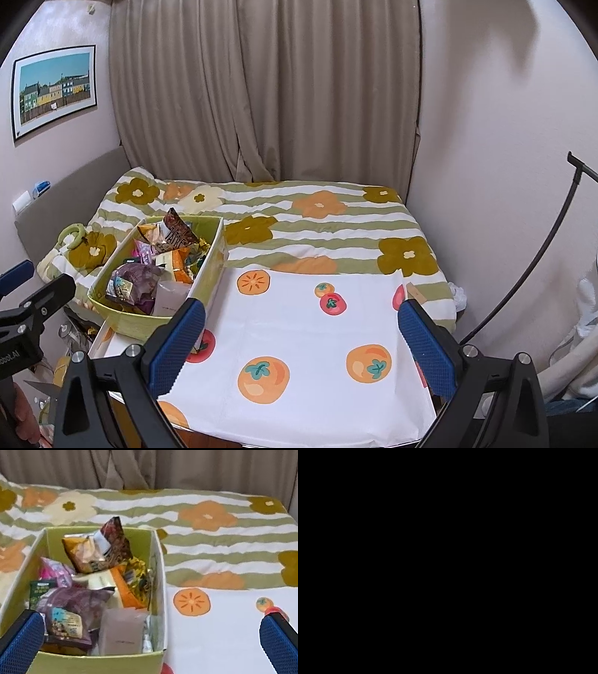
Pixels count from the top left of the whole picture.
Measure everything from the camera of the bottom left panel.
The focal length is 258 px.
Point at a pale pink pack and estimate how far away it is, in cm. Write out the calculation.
Pixel: (120, 637)
Endpoints: (99, 629), (145, 634)
Apparent size = sqrt((145 - 99)^2 + (634 - 629)^2) = 46 px
Physical size ≈ 6.9 cm
Depth = focal length * physical size / apparent size = 258 * 6.9 / 46 = 38.7 cm
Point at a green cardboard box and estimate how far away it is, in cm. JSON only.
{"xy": [94, 670], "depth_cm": 30.5}
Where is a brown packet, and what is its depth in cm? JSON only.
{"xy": [117, 537], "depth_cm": 43.2}
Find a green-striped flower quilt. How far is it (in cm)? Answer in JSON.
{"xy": [195, 522], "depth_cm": 116.3}
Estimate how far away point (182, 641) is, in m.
0.45
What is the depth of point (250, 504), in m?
1.33
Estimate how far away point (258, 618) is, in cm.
48.8
